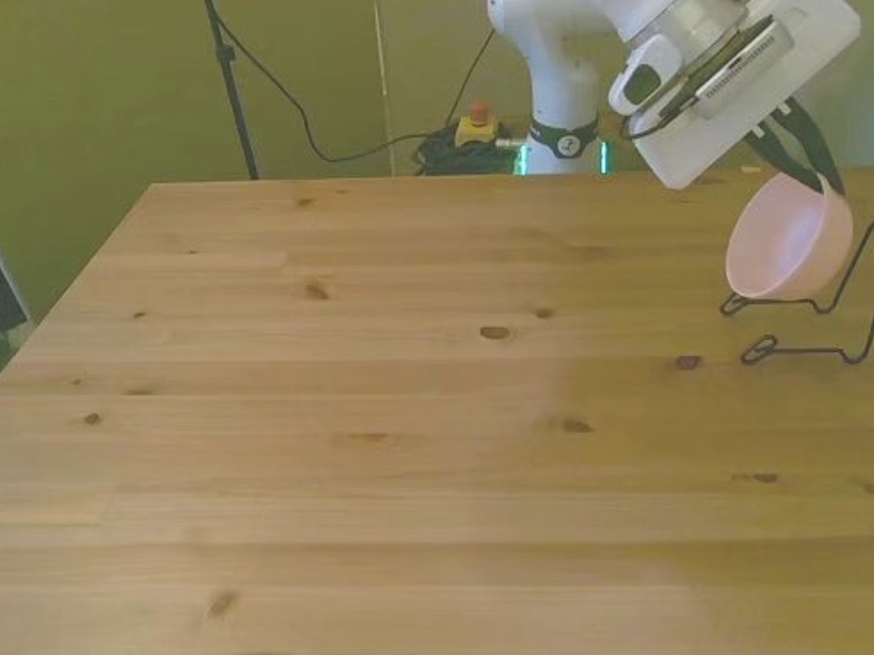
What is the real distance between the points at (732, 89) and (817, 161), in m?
0.096
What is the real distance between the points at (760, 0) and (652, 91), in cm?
10.9
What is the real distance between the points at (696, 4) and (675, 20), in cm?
1.9
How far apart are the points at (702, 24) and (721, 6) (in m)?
0.022
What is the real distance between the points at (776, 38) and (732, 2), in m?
0.049
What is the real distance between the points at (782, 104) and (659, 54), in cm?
11.6
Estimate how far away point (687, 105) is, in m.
0.587
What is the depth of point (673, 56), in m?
0.555
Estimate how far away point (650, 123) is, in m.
0.588
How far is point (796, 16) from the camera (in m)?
0.559
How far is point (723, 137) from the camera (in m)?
0.587
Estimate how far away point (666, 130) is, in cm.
59.4
